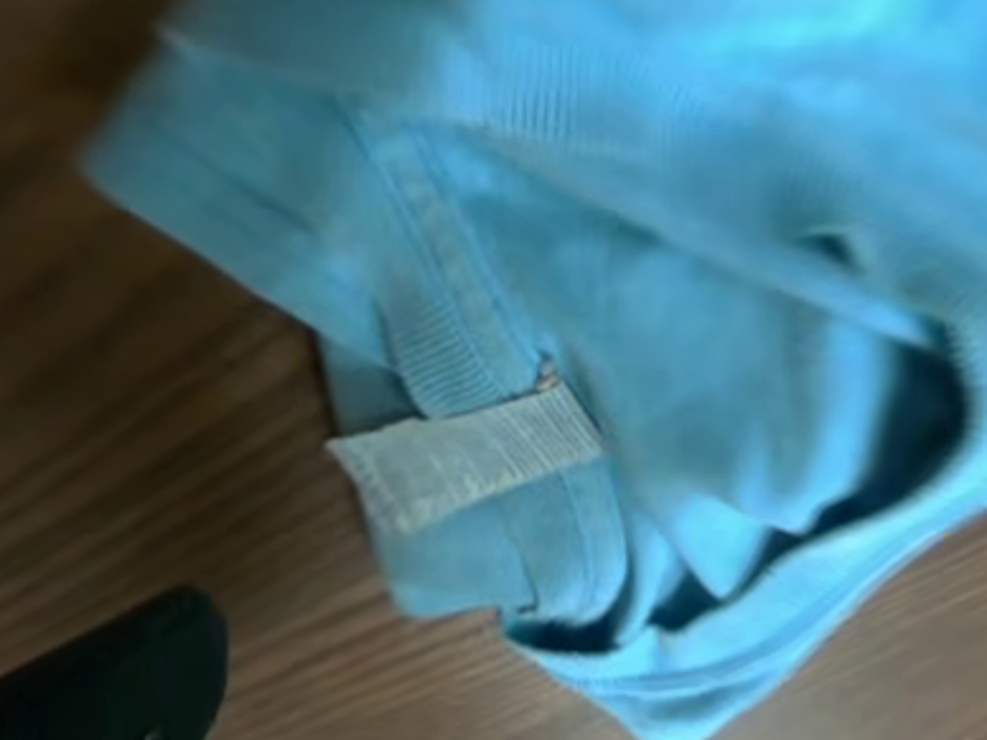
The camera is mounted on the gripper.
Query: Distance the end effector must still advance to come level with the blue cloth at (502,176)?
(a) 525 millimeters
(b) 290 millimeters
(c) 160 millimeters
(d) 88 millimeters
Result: (d) 88 millimeters
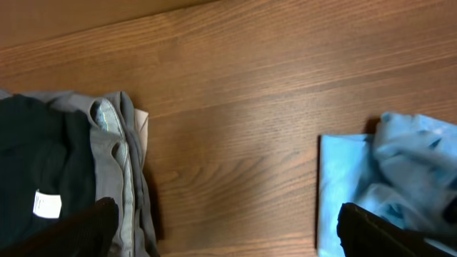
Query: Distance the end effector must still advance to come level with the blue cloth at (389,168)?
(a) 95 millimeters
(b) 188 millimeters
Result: (b) 188 millimeters
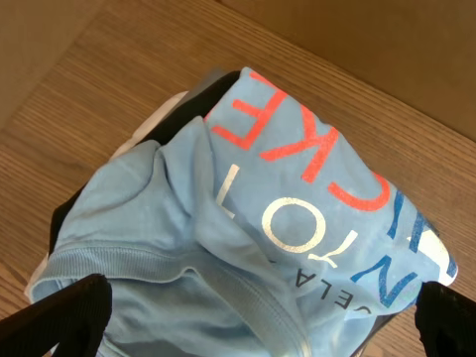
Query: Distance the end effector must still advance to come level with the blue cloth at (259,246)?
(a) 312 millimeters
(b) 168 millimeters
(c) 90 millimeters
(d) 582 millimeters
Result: (c) 90 millimeters
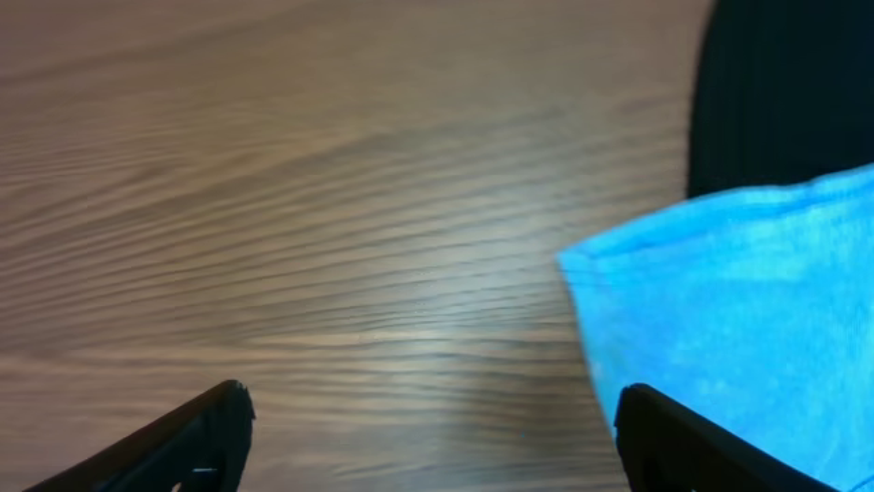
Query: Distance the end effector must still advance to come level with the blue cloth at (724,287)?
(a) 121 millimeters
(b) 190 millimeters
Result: (a) 121 millimeters
